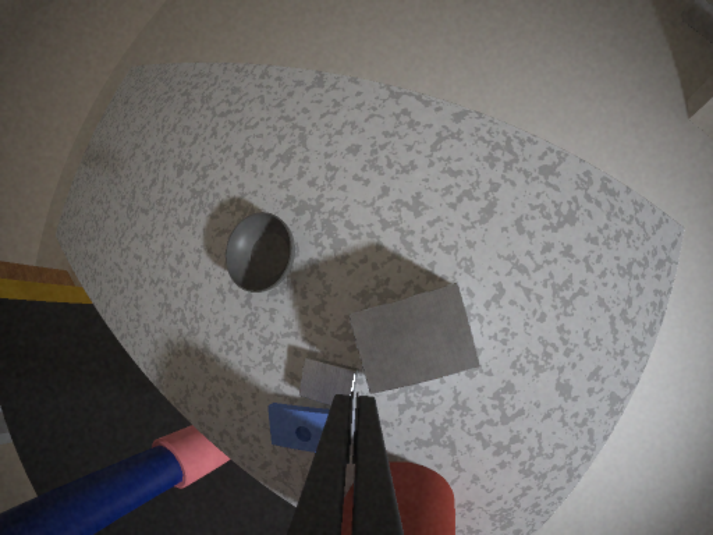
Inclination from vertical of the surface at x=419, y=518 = 0 deg
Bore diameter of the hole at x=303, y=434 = 2.0 cm
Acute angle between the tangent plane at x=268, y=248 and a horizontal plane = 0 deg
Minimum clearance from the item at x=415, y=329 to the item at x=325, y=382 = 1.7 cm
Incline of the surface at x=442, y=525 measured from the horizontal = 89 deg
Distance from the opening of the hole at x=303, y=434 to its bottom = 1.1 cm
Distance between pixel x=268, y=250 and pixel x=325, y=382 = 16.4 cm
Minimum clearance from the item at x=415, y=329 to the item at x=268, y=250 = 8.2 cm
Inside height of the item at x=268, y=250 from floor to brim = 2.7 cm
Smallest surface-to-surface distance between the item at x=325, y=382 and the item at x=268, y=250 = 8.1 cm
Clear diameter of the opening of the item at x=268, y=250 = 8.6 cm
